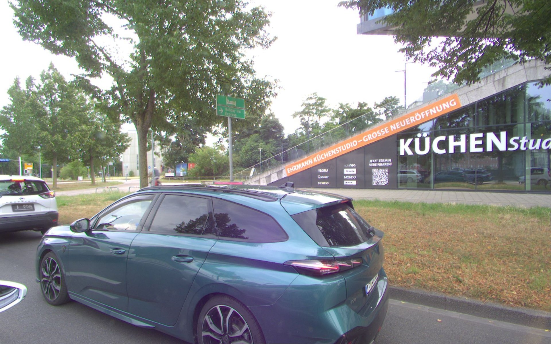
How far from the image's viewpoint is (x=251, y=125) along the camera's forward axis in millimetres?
9007

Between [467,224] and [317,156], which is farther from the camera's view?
[317,156]

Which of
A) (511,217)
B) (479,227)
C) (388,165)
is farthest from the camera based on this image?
(388,165)

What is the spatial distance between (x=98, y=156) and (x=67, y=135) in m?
9.53

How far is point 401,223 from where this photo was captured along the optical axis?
24.4ft

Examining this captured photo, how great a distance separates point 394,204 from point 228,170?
45873 mm

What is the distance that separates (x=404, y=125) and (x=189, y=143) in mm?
49602

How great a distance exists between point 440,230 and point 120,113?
9.75 m

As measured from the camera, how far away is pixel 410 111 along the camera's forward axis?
16.9 meters

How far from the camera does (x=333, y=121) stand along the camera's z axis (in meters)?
54.2

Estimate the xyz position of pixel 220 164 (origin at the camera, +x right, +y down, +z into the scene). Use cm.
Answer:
(-1062, -242, 5431)

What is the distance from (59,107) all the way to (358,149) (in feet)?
95.0

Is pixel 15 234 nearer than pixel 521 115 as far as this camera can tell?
Yes

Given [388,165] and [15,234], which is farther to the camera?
[388,165]

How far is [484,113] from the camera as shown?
23.0 m

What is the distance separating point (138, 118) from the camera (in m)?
8.53

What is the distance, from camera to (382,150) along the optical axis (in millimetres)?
17858

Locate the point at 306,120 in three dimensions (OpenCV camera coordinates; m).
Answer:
(6.00, -10.77, 55.48)

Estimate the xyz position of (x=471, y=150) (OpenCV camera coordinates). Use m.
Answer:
(10.47, -1.37, 15.06)

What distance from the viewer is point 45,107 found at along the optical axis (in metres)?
27.8

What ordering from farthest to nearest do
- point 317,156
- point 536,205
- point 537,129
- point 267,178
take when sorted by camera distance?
point 537,129
point 267,178
point 317,156
point 536,205

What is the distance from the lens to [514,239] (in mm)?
5634

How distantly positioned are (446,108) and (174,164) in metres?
53.3
